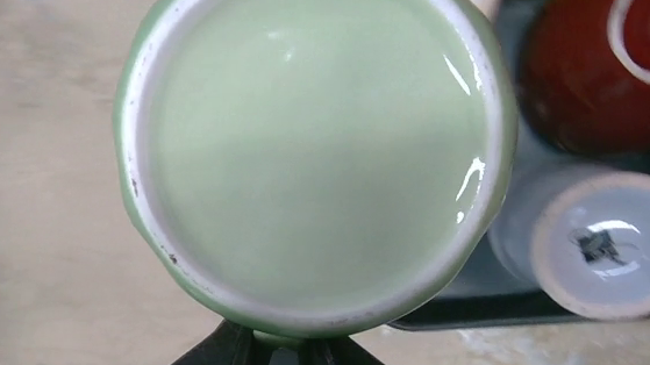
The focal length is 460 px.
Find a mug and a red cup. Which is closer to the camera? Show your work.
Mug: at (318, 117), depth ≈ 8.6 cm
Red cup: at (584, 77), depth ≈ 22.1 cm
Compare the depths: 8.6 < 22.1
Closer to the camera: mug
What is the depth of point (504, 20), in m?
0.280
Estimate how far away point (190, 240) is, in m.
0.090
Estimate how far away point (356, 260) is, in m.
0.090
